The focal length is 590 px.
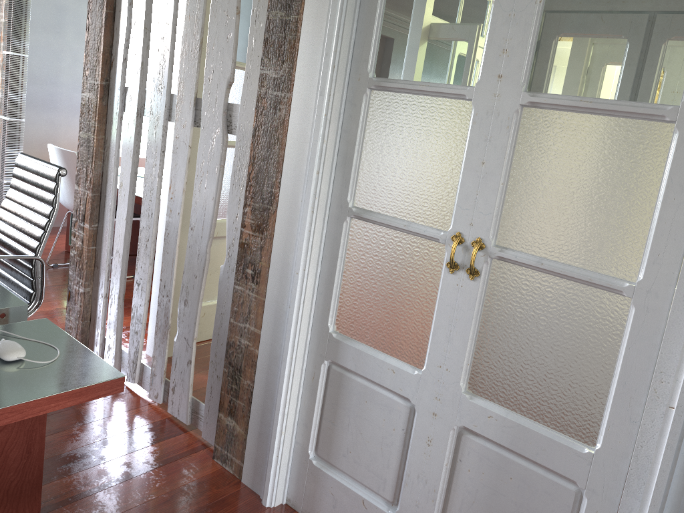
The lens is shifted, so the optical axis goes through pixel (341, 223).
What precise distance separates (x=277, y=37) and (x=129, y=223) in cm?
126

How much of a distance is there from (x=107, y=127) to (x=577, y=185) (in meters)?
2.24

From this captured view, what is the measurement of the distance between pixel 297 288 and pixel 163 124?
107cm

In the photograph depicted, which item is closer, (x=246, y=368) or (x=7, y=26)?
(x=246, y=368)

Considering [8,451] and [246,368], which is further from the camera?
[246,368]

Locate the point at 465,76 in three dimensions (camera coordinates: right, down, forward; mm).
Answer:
(345, -410, 1648)

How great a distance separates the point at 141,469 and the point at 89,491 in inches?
8.1

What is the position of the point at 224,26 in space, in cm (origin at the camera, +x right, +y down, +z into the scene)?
(-45, -76, 227)

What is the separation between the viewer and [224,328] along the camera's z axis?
2348 millimetres

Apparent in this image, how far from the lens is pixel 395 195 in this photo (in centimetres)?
182

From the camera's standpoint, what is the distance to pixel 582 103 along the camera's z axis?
143 cm

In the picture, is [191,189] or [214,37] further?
[191,189]

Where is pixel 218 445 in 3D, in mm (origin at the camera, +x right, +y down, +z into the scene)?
(-486, 877, 2331)

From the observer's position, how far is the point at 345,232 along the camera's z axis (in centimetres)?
194

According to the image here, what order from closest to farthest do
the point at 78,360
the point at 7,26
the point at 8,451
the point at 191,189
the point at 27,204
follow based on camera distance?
the point at 78,360, the point at 8,451, the point at 27,204, the point at 191,189, the point at 7,26

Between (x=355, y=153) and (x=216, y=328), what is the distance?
98 cm

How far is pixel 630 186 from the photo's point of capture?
1.39 m

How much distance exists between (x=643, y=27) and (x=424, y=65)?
1.92ft

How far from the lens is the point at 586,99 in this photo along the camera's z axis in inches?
56.6

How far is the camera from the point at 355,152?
1.89 meters

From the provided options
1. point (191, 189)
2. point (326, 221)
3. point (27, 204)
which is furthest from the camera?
point (191, 189)

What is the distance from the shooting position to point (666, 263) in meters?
1.33

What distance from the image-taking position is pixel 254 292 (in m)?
2.16
